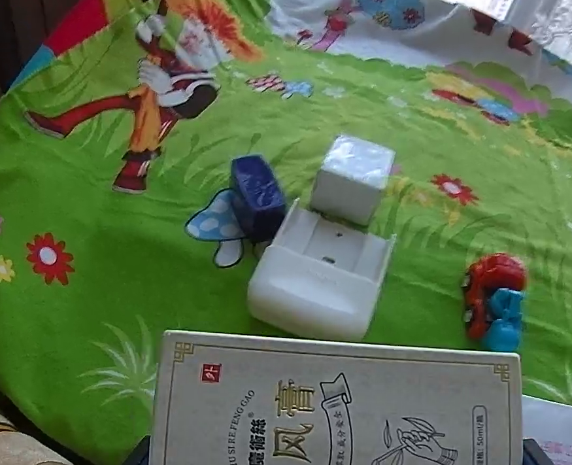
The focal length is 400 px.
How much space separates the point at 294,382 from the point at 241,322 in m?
0.121

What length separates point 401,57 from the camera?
466mm

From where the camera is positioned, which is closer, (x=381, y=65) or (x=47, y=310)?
(x=47, y=310)

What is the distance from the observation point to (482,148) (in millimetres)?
349

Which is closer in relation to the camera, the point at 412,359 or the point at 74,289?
the point at 412,359

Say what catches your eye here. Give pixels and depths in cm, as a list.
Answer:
- white tray [322, 284]: 19.6 cm
- green cartoon cloth [84, 277]: 21.7 cm
- white cube [353, 179]: 23.8 cm
- dark blue block [255, 195]: 23.1 cm
- cream box [338, 447]: 8.0 cm

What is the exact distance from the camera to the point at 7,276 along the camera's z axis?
0.191 meters

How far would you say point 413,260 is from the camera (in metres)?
0.245

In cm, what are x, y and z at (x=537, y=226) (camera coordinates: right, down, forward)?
(20.3, -1.4, 28.7)

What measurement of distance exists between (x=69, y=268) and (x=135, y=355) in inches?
2.92

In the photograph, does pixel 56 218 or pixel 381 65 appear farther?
pixel 381 65

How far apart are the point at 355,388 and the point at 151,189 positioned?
220 millimetres

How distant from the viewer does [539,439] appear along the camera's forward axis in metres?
0.140

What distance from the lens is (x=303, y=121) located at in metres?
0.334

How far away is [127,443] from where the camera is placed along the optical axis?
0.160 meters

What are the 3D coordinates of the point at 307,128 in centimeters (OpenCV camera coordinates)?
(1.6, -8.7, 32.7)

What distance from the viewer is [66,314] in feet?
0.654

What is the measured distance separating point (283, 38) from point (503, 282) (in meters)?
0.382
